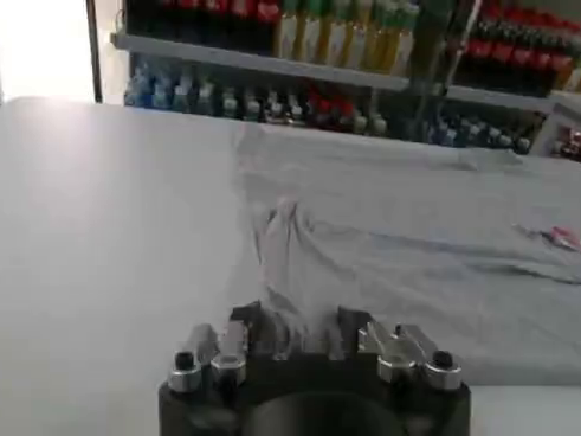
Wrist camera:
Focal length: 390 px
Input: Range to the spot at <277, 147> in mm? Roughly is fine. Format: JSON
Output: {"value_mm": 450}
Input: Where along the depth axis is the spot at <568, 63>, counting from the camera in mm? Roughly is fine. Format: JSON
Output: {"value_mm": 1302}
Input: Pick the nearer of the spot at <314, 297> and the spot at <11, 401>. Format: JSON
Output: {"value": "spot at <11, 401>"}
